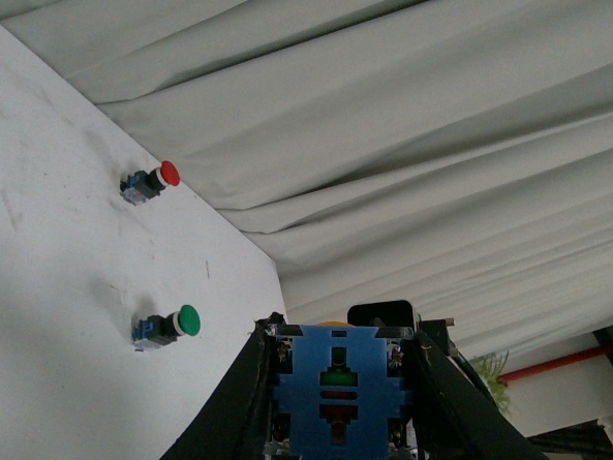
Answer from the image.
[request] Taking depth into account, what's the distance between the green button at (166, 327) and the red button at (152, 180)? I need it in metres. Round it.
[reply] 0.20 m
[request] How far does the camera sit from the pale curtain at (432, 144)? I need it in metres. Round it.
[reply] 0.77 m
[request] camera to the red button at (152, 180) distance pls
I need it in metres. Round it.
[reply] 0.54 m
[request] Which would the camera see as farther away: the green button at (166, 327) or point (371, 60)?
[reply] point (371, 60)
